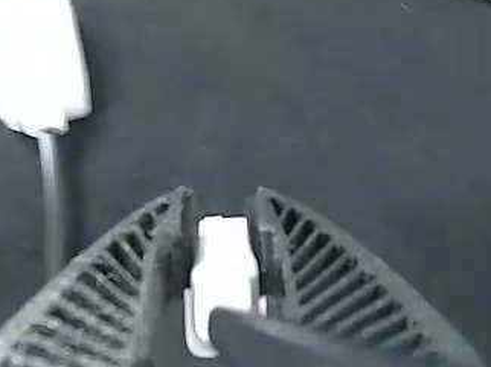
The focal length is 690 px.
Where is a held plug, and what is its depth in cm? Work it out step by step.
Position in the image: (221, 276)
Edge pixels: (188, 288), (259, 284)
Span in pixels = sqrt((259 - 188)^2 + (288 - 284)^2) = 71 px
Actual span ≈ 1.2 cm
Distance = focal length * actual span / span in pixels = 690 * 1.2 / 71 = 11.7 cm
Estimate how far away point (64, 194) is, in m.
0.229
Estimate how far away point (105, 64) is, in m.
0.251
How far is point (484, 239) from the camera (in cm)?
22.2
